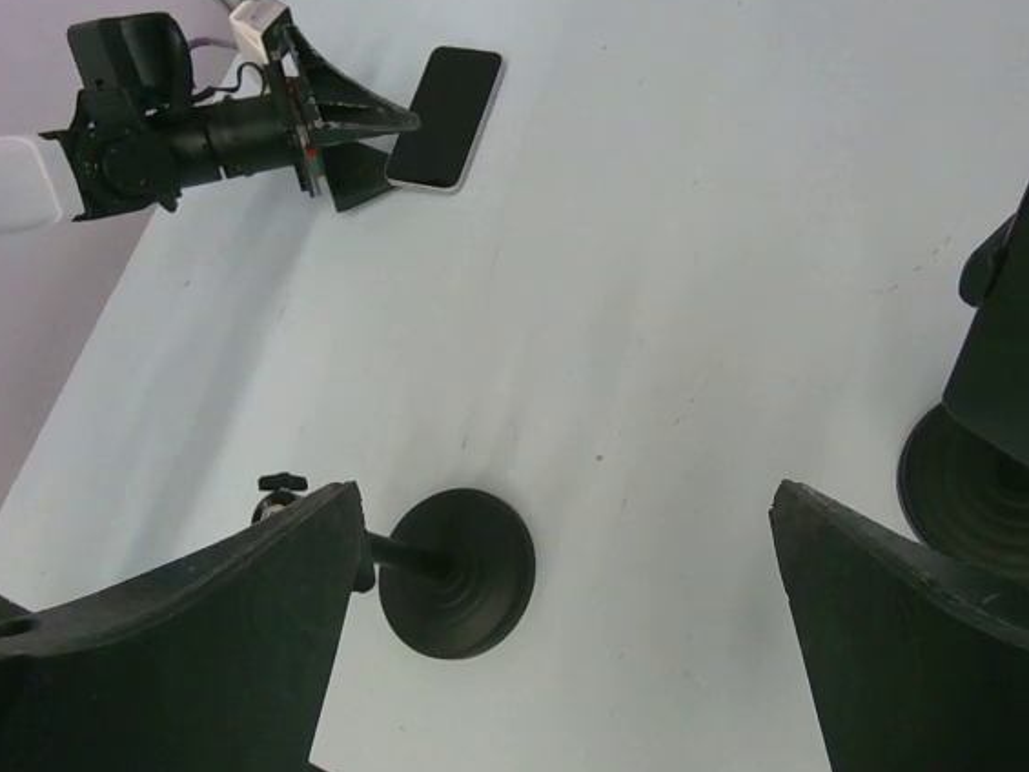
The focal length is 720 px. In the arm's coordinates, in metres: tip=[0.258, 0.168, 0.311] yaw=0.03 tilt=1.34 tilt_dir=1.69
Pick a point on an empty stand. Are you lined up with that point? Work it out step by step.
Empty stand: pixel (458, 596)
Spot straight below the gripper: (764, 650)
Gap right in the image ≈ -0.187 m
Gap up in the image ≈ 0.042 m
Image right, in the arm's axes = (cos(yaw), sin(yaw)) = (cos(0.03), sin(0.03)) = (1.000, 0.030)
Image up, in the arm's axes = (-sin(yaw), cos(yaw)) = (-0.030, 1.000)
Move = gap right · image right + gap up · image up = -0.187 · (1.000, 0.030) + 0.042 · (-0.030, 1.000) = (-0.188, 0.036) m
New position = tip + move = (0.258, 0.168) + (-0.188, 0.036) = (0.070, 0.204) m
Distance to move = √((-0.188)² + 0.036²) = 0.191 m
Lined up (within 0.02 m)? 0.191 ≥ 0.02, so no
